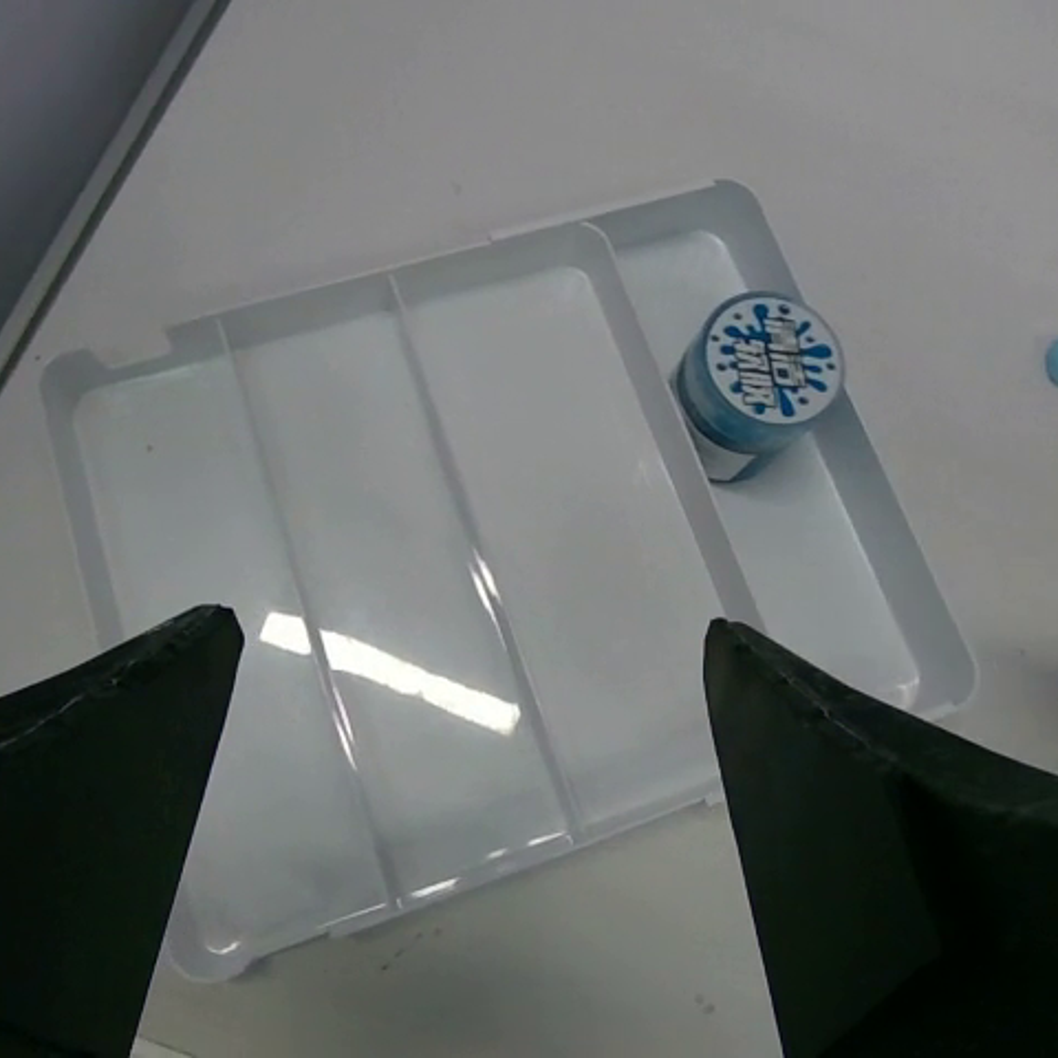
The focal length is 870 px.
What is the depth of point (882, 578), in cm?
41.0
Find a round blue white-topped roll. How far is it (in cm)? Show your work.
Position in the image: (761, 369)
Opposite edges: (693, 438), (816, 315)
Span in pixels = √((816 - 693)² + (438 - 315)²) = 174 px
Actual span ≈ 7.3 cm
Distance from the camera = focal length × actual span / span in pixels = 870 × 7.3 / 174 = 36.5 cm
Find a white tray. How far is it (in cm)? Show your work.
Position in the image: (428, 472)
Opposite edges: (375, 276), (584, 843)
Span in pixels = √((584 - 375)² + (843 - 276)²) = 604 px
Actual span ≈ 27.0 cm
Distance from the camera = focal length × actual span / span in pixels = 870 × 27.0 / 604 = 38.9 cm
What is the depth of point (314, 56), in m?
0.464
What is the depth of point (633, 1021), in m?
0.355
